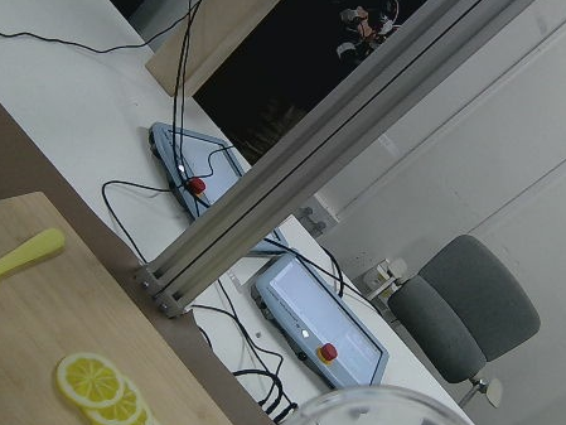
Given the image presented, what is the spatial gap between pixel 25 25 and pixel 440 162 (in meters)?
1.768

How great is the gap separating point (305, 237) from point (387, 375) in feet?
1.148

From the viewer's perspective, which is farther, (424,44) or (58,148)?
(58,148)

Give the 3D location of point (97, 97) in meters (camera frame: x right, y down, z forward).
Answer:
(-0.334, -0.208, 1.078)

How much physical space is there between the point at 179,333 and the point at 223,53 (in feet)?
2.648

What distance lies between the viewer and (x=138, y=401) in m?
0.525

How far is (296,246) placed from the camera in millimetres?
1253

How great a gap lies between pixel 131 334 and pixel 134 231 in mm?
336

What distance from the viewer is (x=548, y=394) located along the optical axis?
250.8 centimetres

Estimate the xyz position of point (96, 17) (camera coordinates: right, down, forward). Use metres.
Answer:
(-0.403, -0.423, 1.292)

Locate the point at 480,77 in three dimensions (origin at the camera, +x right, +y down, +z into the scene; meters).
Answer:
(0.791, -0.540, 2.290)

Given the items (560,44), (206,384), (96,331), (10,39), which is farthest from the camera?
(560,44)

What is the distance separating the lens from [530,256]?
2.402 meters

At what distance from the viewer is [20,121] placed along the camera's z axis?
88.1 centimetres

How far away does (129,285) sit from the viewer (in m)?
0.643

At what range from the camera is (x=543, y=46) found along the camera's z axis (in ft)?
7.164

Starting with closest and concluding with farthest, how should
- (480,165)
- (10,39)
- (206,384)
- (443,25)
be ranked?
1. (443,25)
2. (206,384)
3. (10,39)
4. (480,165)

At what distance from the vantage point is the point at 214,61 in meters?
1.297

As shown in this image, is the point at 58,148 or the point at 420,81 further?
the point at 58,148

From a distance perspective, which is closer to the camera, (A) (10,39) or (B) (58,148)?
(B) (58,148)

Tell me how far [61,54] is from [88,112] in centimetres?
14.3

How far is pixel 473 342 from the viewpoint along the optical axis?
208.7cm

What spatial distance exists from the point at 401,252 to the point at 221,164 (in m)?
1.565
